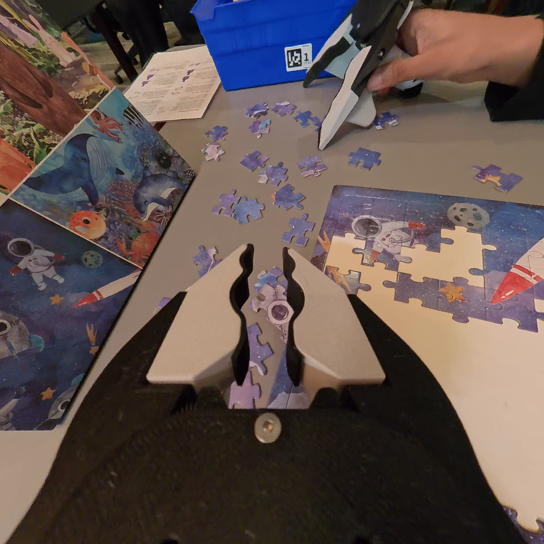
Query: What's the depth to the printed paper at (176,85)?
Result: 0.452 meters
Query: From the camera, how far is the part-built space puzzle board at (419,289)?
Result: 0.192 meters
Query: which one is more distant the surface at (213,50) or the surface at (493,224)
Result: the surface at (213,50)
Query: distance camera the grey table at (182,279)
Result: 0.237 meters
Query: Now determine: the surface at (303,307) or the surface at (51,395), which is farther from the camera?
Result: the surface at (51,395)
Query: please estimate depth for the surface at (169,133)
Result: 0.373 meters
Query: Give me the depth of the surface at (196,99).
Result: 0.406 meters
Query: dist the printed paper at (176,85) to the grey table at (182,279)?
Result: 0.445 meters
